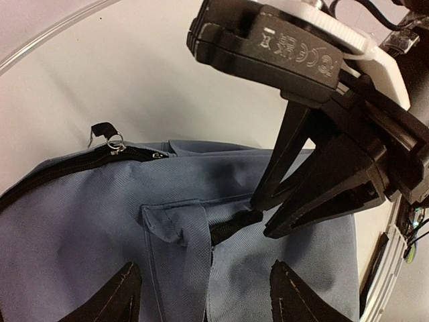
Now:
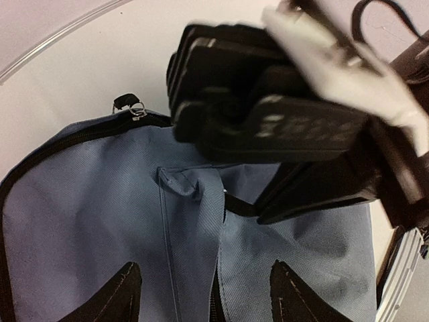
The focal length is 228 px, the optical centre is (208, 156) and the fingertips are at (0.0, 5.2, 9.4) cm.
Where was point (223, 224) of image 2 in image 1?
[210, 268]
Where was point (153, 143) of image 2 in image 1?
[134, 179]
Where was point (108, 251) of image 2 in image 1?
[94, 287]
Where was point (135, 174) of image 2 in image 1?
[116, 213]
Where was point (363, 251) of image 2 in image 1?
[348, 282]
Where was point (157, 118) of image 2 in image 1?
[137, 151]
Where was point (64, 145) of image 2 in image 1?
[41, 181]
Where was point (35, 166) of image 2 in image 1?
[13, 202]
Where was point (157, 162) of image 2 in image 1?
[140, 199]
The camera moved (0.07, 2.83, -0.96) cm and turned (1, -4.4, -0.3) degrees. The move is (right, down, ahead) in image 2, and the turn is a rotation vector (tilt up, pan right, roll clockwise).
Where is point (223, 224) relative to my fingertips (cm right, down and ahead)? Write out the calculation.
Same point in image 1: (210, 268)
Lens distortion: too large to triangulate
Estimated depth ≈ 15.9 cm
Right of the camera ≈ 1.0 cm
Down from the camera ≈ 4.9 cm
From the fingertips = (right, down, depth) - fingertips = (1.0, 4.9, 15.9) - (0.0, 5.2, 9.4) = (1.0, -0.3, 6.5) cm
Between the fingers? no
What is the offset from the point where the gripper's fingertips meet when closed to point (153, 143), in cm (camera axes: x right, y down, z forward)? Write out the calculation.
Same point in image 1: (134, 179)
Lens distortion: small
With the camera's turn undone = (134, 179) rotated by (-1, 4.4, 0.3) degrees = (153, 182)
Disparity in y = 182 - 143 = 39 px
Pixels from centre = 182 - 156 = 26 px
Depth = (focal length · move down - pixels from centre · move ahead) / disparity = (228 · 2.83 - 26 · (-0.96)) / 39 = (645.24 - (-24.96)) / 39 = 670.2 / 39 = 17.2 cm
Right of the camera ≈ -4.3 cm
Down from the camera ≈ -1.0 cm
From the fingertips = (right, down, depth) - fingertips = (-4.3, -1.0, 17.2) - (0.0, 5.2, 9.4) = (-4.3, -6.2, 7.8) cm
Between the fingers? no
